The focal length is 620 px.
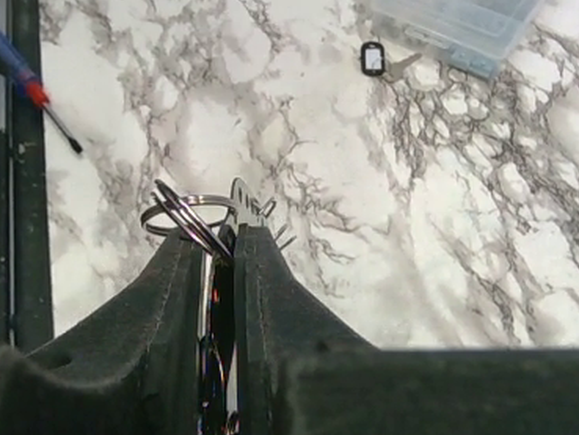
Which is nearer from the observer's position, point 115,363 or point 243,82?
point 115,363

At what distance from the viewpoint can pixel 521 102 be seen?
0.555 meters

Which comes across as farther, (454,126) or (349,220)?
(454,126)

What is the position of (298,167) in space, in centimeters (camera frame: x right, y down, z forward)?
(0.7, -4.2, 50.5)

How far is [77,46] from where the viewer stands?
1.911ft

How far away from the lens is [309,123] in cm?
53.3

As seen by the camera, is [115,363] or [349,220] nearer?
[115,363]

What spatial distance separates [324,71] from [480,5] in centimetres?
15.6

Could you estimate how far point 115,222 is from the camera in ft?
1.543

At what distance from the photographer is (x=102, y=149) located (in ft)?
1.676

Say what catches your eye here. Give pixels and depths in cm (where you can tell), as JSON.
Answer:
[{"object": "keyring", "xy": [184, 208]}, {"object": "screwdriver", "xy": [27, 91], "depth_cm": 53.3}]

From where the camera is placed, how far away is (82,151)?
19.80 inches

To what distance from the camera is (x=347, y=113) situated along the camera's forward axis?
1.772 feet

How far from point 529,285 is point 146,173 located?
30.2 centimetres

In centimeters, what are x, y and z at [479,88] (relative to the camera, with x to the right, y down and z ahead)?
(17.2, -11.8, 56.3)

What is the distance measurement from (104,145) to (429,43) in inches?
12.02

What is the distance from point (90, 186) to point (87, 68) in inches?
5.61

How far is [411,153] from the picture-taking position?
0.518 m
